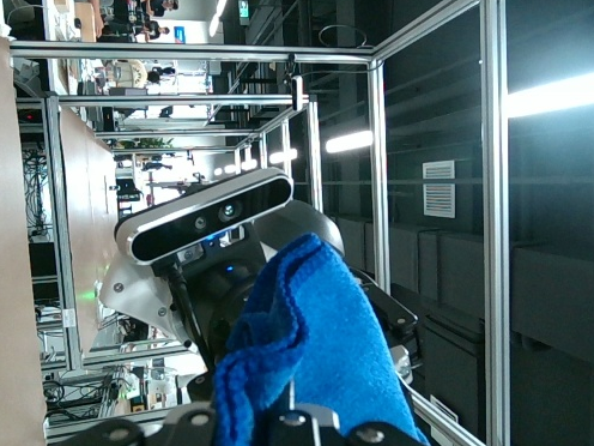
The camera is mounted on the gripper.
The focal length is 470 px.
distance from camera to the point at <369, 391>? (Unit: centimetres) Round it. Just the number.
15

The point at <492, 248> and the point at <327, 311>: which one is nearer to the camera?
point at <327, 311>

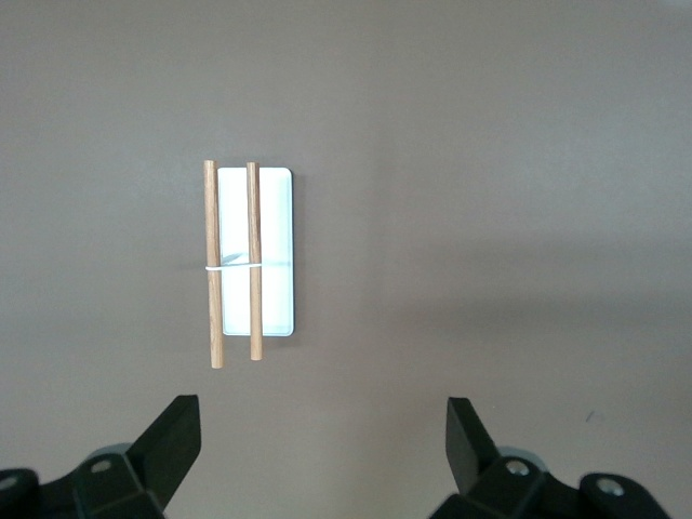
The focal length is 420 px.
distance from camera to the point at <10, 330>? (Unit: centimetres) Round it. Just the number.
63

